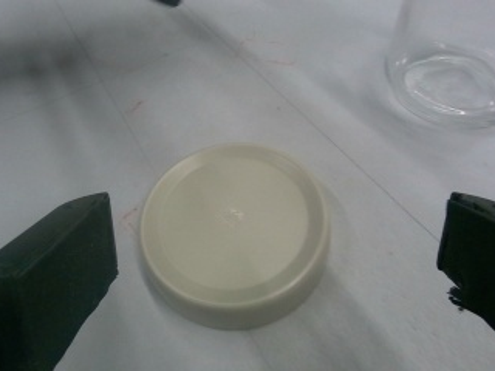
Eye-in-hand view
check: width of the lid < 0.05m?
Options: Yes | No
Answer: No
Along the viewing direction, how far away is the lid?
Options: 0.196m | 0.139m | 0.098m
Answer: 0.139m
